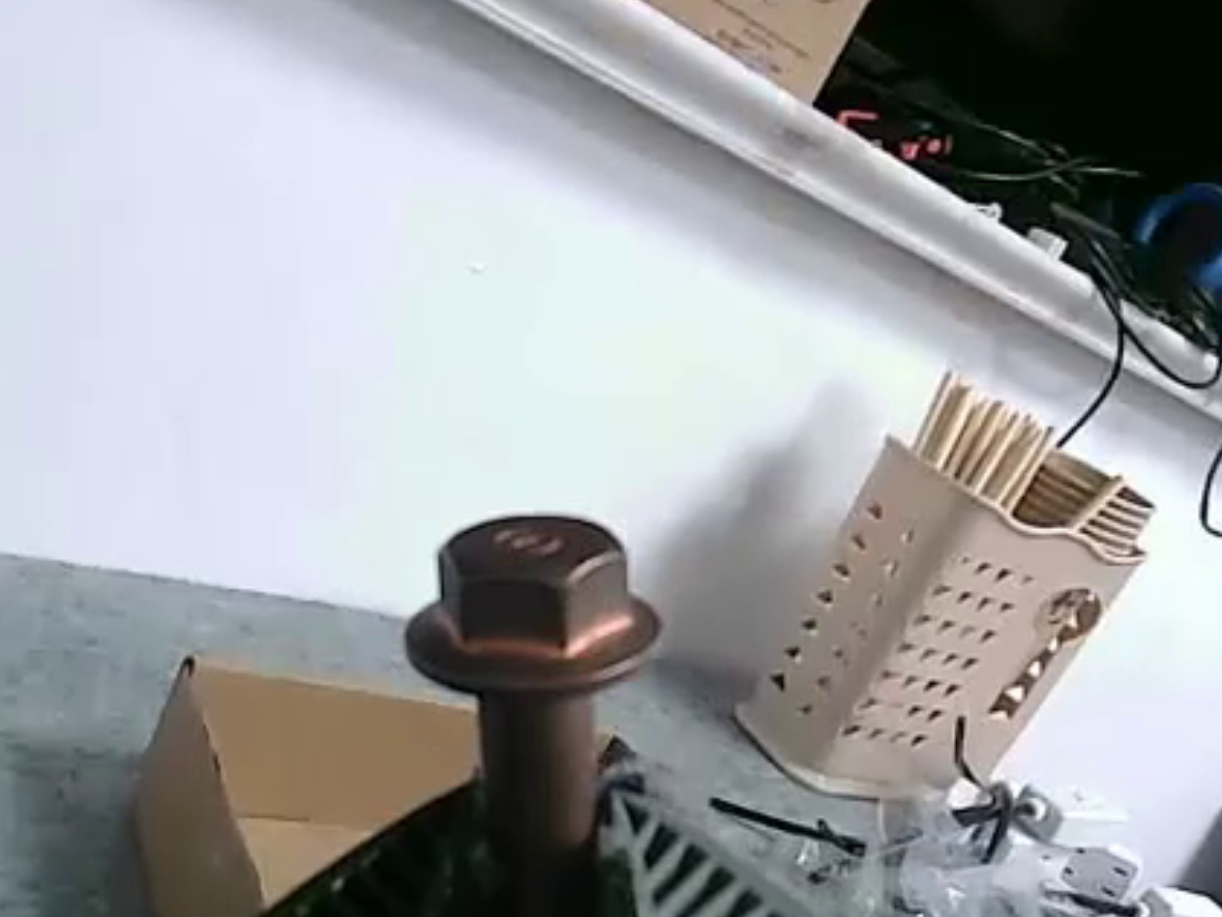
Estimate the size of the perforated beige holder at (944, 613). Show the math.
Physical size ≈ 15.0 cm
Opposite edges: (852, 792), (1005, 516)
Size in pixels = √((1005 − 852)² + (792 − 516)²) = 316 px
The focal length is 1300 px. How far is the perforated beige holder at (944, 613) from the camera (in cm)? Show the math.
Distance = focal length × physical size / size in pixels = 1300 × 15.0 / 316 = 61.7 cm
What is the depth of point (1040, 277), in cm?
65.2
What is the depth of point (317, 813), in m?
0.399
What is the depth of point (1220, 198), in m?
0.884
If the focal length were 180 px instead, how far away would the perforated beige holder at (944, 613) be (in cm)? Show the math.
Distance = focal length × physical size / size in pixels = 180 × 15.0 / 316 = 8.5 cm
